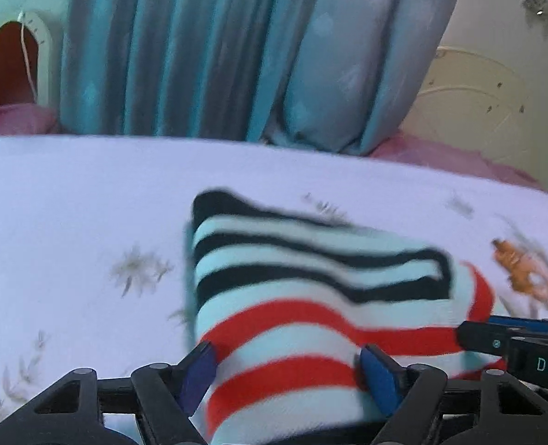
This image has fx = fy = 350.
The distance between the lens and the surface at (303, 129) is 4 ft.
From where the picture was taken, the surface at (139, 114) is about 4 ft away.
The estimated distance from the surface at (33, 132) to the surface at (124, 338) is 4 ft.
